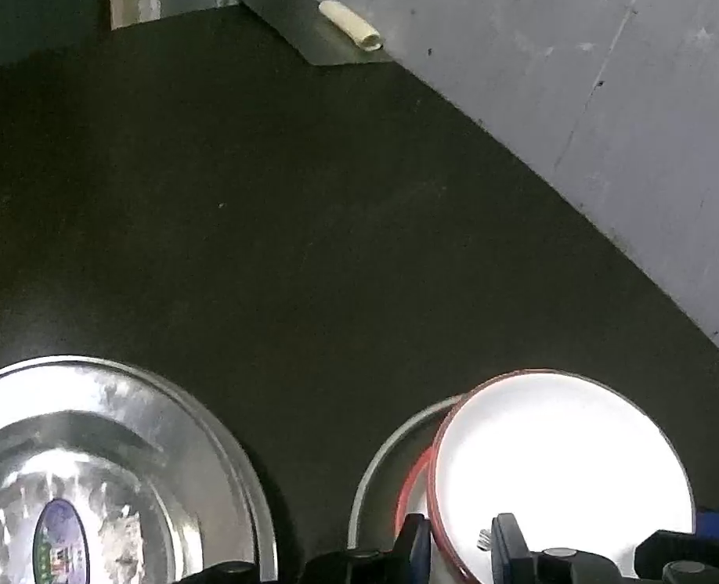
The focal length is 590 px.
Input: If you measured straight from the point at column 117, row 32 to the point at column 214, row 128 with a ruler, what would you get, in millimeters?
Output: 222 mm
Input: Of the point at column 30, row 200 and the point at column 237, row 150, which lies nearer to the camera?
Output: the point at column 30, row 200
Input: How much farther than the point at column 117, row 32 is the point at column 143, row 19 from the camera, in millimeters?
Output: 232 mm
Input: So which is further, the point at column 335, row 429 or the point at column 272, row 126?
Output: the point at column 272, row 126
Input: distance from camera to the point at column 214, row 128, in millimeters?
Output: 393 mm
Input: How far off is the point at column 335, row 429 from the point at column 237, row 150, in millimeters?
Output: 212 mm
